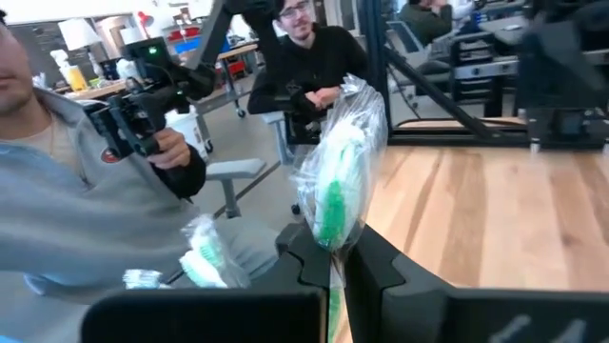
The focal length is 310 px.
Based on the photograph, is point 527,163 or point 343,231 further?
point 527,163

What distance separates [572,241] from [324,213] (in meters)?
0.479

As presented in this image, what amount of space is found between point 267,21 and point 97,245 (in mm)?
637

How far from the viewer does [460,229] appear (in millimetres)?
462

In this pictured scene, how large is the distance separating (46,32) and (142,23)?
0.852 m

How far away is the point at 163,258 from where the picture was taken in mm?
747

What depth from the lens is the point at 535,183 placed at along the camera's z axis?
520 mm

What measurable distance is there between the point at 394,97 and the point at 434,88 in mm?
106

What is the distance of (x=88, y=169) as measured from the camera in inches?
25.82

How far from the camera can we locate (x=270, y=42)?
2.555ft

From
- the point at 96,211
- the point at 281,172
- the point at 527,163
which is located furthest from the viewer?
the point at 281,172

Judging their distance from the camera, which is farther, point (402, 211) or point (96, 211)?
point (96, 211)

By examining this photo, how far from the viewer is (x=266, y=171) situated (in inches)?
114.76

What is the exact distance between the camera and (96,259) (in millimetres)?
661

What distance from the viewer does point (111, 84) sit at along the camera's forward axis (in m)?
2.640

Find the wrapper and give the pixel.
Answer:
[340,163]

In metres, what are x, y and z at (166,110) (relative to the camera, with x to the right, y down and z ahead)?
(-0.251, -0.113, 0.559)

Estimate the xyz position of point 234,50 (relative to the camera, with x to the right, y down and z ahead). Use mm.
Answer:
(-923, -1624, 4067)
